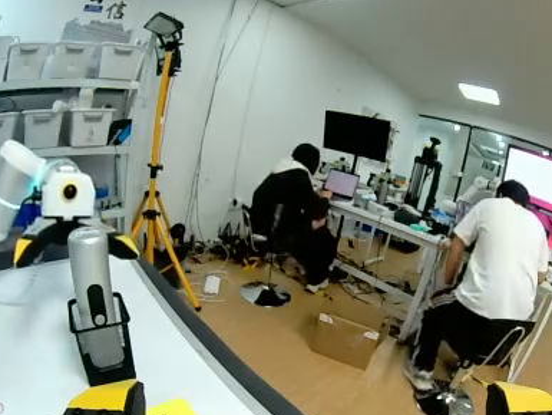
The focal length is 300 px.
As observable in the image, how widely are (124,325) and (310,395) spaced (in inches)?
49.09

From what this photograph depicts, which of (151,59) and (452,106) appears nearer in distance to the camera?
(151,59)

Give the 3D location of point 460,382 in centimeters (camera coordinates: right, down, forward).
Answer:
(106.8, 99.5, 130.0)

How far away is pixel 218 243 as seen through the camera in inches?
115.52

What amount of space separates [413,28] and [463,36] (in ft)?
1.836

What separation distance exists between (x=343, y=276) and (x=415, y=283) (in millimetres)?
805

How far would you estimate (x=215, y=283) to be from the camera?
217.9 centimetres

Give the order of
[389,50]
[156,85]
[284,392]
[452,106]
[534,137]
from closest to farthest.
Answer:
[284,392]
[156,85]
[389,50]
[534,137]
[452,106]

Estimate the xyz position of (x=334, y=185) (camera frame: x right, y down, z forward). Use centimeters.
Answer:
(46.9, -17.9, 241.2)

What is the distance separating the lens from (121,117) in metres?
2.046

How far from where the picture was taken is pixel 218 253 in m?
2.854

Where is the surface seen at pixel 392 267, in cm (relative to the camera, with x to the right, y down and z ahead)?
(134.3, 67.9, 327.3)

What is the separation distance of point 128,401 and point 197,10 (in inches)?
120.48

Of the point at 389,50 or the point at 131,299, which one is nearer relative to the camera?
the point at 131,299

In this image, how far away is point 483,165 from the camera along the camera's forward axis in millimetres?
4551

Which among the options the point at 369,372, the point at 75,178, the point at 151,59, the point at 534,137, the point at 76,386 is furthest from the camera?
the point at 534,137

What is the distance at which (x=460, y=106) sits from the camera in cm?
467.6

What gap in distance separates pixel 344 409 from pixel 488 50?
365.1 cm

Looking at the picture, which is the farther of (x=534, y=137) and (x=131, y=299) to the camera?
(x=534, y=137)

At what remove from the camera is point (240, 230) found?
3.202 m

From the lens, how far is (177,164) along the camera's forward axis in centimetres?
264.9

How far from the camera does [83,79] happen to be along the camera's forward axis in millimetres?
1448

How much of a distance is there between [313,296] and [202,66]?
2263 mm
